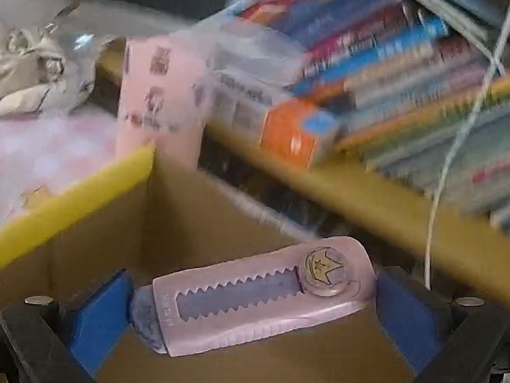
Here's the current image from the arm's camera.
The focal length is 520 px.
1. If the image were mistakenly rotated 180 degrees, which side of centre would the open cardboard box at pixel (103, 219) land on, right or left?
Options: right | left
right
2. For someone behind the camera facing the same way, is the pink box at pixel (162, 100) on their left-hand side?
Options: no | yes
yes
